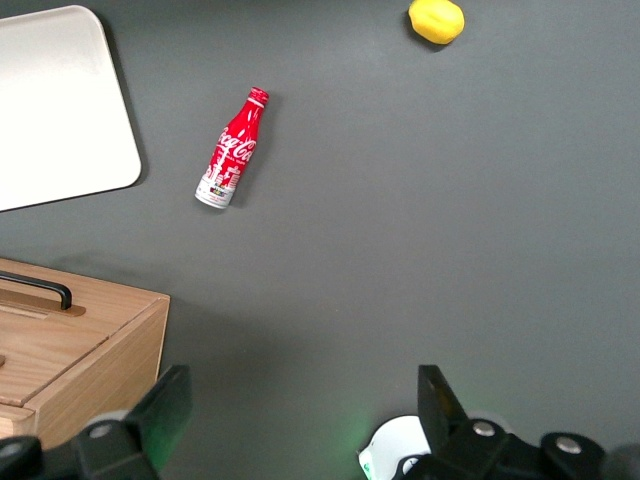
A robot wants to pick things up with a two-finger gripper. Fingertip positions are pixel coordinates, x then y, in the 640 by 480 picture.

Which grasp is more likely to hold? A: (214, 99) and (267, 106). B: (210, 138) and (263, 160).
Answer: B

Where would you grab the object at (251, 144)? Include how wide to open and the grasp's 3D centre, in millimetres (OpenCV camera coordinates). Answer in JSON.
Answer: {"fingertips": [[216, 137], [258, 158]], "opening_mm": 71, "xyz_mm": [-134, -142, 591]}

